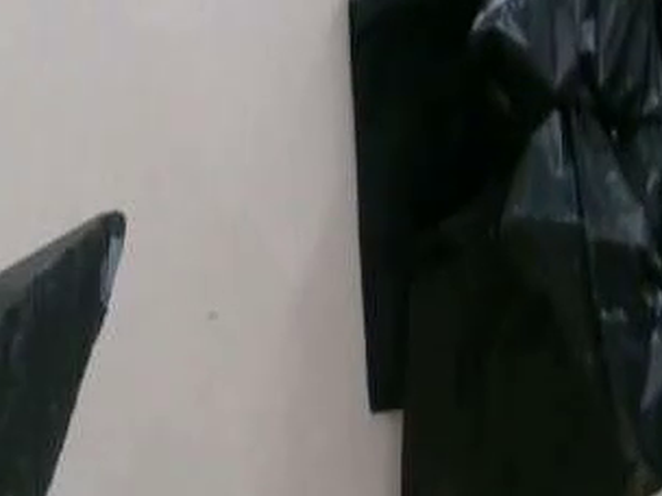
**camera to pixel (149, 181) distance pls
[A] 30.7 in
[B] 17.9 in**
B

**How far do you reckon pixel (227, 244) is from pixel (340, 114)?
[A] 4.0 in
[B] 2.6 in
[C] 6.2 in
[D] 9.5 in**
A

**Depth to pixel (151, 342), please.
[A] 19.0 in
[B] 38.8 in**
A

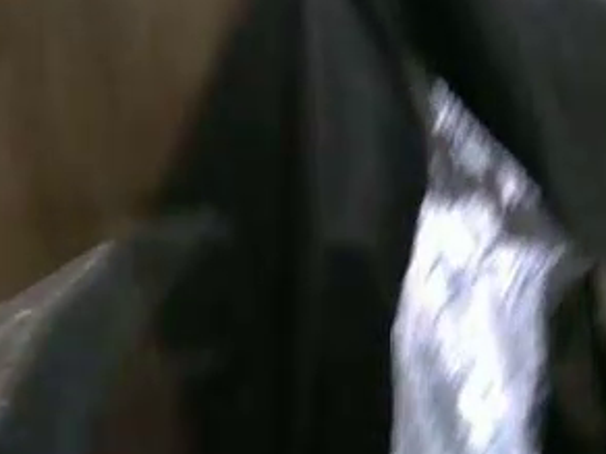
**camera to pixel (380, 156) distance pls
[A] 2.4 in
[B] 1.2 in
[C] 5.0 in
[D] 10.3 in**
D

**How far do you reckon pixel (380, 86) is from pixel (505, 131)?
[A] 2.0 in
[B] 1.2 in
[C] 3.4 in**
A

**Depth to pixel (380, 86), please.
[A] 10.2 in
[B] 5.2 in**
A

